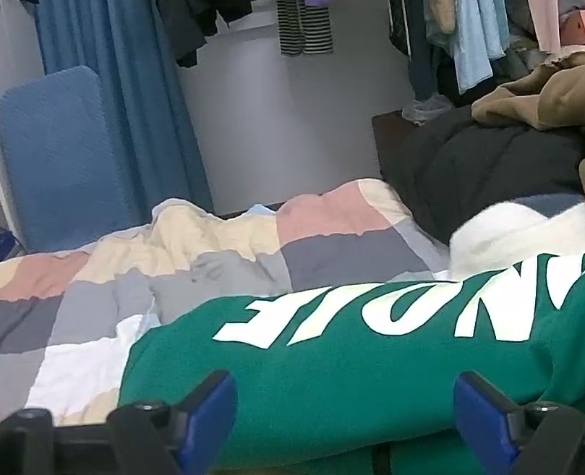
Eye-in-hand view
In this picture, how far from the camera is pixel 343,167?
~288.9 cm.
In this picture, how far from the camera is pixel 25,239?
~163.1 cm.
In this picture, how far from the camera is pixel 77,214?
~163.4 cm.
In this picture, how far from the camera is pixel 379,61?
~271.7 cm.
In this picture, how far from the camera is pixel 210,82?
~260.7 cm.
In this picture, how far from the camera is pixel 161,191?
~235.8 cm.
